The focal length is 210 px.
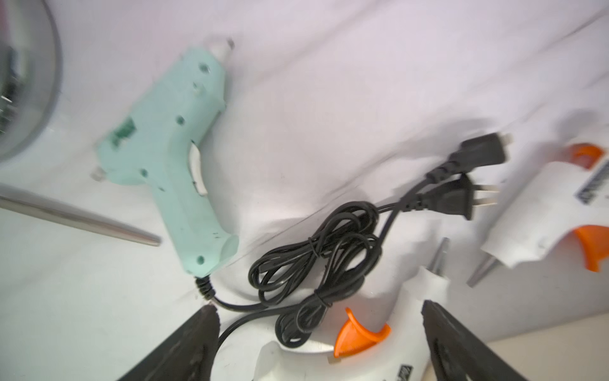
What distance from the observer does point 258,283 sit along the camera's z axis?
14.7 cm

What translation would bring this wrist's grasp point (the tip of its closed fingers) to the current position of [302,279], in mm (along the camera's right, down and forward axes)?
(-8, 9, 57)

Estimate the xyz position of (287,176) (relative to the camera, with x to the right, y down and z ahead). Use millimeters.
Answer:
(-18, -9, 153)

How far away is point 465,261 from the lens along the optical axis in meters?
0.15

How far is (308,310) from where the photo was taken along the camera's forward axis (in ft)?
0.47

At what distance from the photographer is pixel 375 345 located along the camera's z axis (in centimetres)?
13.9

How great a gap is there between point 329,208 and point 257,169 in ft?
0.19

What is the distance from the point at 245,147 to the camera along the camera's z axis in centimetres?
15.2

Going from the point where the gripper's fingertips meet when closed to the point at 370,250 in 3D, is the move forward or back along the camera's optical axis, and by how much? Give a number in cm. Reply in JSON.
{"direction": "forward", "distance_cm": 4.4}

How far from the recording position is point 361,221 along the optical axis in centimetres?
14.6

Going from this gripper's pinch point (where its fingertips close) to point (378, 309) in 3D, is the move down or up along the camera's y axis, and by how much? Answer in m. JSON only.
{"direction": "down", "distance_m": 0.032}

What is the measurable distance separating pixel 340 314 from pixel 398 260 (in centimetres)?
5.8

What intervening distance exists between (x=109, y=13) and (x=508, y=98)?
278mm

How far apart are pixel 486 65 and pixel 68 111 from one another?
0.29 metres

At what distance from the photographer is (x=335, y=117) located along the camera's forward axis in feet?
0.49

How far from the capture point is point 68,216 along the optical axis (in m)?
0.16

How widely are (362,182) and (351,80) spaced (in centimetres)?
6.6

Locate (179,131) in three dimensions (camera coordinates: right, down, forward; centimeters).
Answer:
(-8.2, -3.4, 13.0)

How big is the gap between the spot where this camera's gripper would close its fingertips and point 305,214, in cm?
6.9

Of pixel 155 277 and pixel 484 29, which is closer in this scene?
pixel 484 29

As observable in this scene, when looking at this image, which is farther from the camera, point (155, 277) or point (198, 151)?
point (155, 277)

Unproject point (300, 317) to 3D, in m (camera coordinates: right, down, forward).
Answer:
(-0.009, 0.079, 0.142)

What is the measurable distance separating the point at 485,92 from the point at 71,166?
0.30 metres

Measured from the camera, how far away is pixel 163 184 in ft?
0.42
